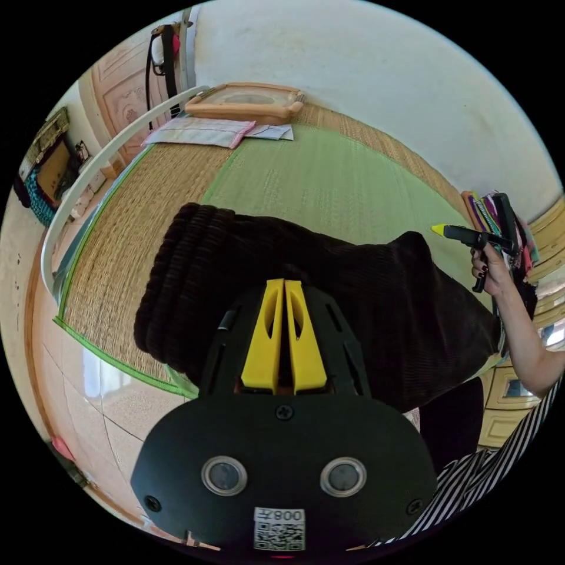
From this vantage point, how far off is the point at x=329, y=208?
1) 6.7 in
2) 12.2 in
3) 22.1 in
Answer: 2
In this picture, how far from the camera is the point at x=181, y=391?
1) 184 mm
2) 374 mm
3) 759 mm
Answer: 1
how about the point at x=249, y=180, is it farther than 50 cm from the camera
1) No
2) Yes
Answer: 1
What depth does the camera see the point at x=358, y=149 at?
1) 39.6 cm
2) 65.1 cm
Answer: 1
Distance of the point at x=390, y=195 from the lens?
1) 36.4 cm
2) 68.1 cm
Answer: 1
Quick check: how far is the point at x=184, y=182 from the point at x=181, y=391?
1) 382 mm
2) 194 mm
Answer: 1
